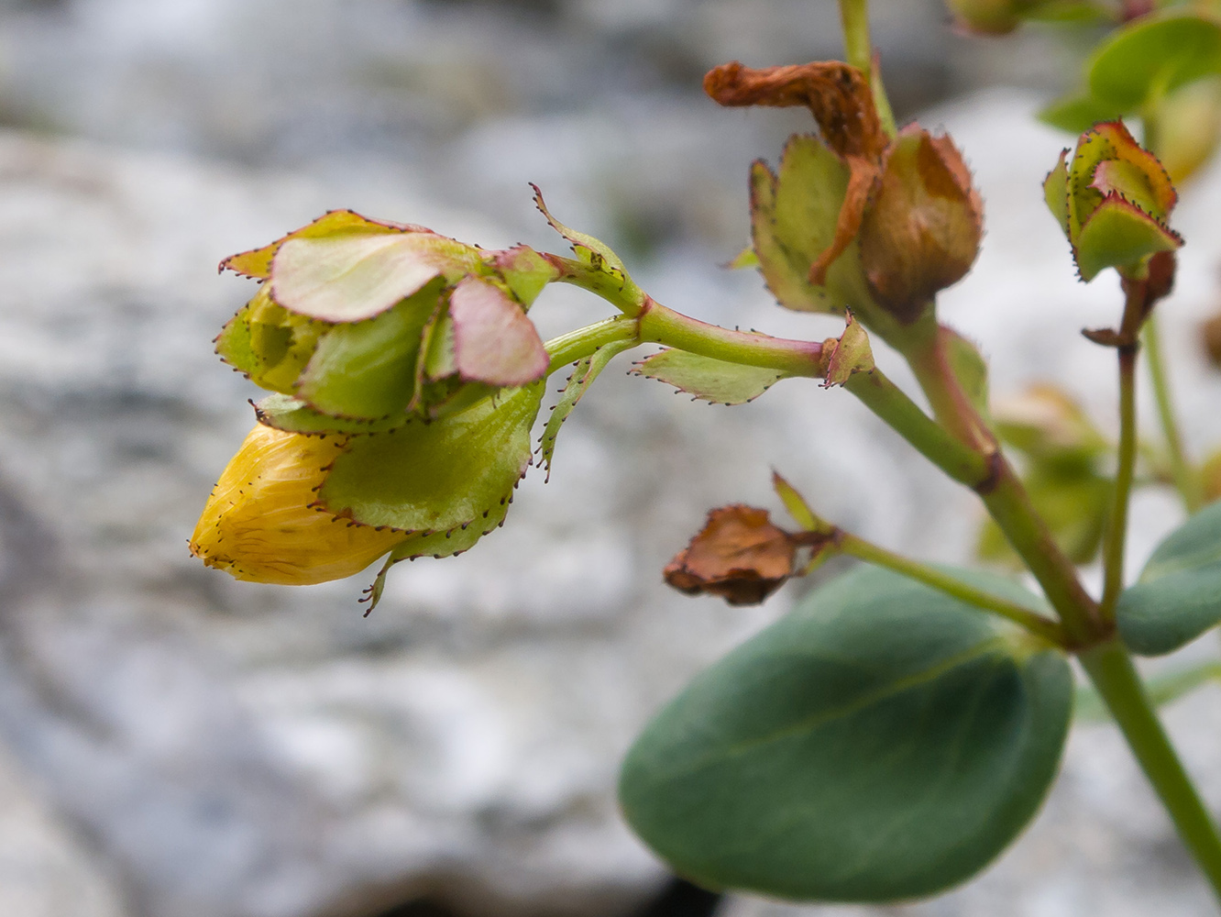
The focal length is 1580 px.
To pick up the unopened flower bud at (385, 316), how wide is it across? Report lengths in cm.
Roughly 0.7 cm.
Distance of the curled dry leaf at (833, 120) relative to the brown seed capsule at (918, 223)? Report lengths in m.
Straight line: 0.006 m.
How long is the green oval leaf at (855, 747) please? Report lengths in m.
Somewhere around 0.022 m.
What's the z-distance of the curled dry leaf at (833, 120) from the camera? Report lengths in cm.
About 6.4 cm from the camera.
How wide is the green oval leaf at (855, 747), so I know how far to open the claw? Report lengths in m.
Just about 0.015 m.
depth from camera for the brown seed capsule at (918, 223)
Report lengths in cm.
The brown seed capsule at (918, 223) sits about 6.2 cm away.
